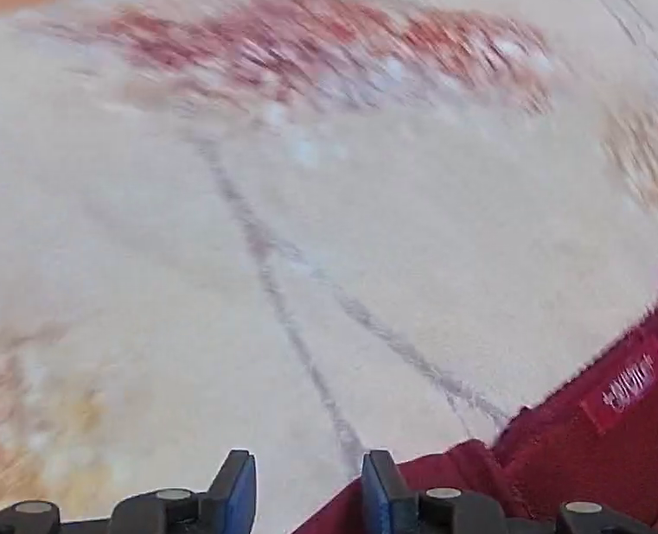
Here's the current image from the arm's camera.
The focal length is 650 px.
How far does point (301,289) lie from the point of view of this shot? Around 21.8 cm
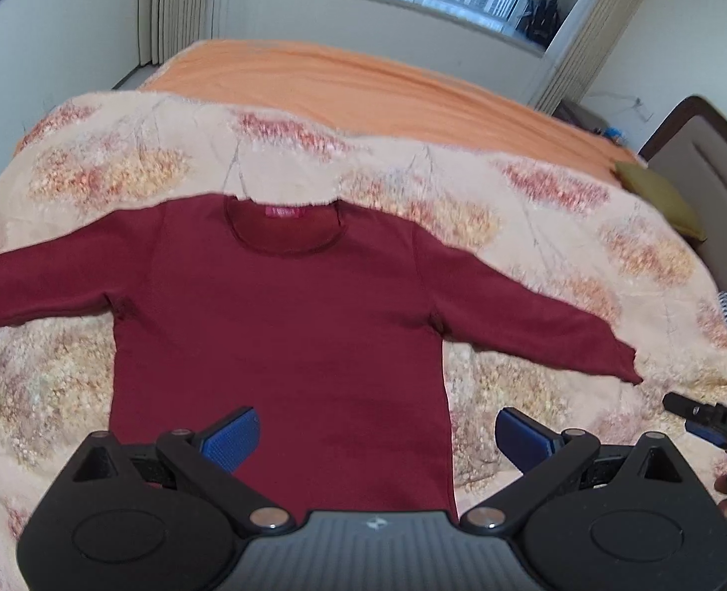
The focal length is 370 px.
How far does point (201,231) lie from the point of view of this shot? Around 46.5 cm
